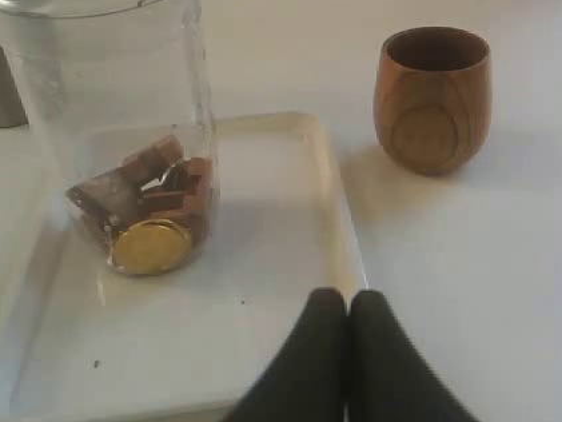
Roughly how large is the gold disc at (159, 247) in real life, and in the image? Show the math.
Real size ≈ 4.0 cm
Edge pixels: (114, 247), (190, 247)
Size in pixels = 190 - 114 = 76 px
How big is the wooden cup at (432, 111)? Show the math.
Real size ≈ 10.3 cm
Edge pixels: (432, 27), (432, 174)
Size in pixels = 174 - 27 = 147 px
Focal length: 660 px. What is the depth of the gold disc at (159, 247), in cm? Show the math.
Distance from the camera = focal length * real size / size in pixels = 660 * 4.0 / 76 = 34.7 cm
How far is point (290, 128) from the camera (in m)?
0.497
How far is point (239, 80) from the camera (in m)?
0.576
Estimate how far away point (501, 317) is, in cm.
34.6
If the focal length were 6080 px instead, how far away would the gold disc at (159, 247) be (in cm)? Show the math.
Distance from the camera = focal length * real size / size in pixels = 6080 * 4.0 / 76 = 320.0 cm
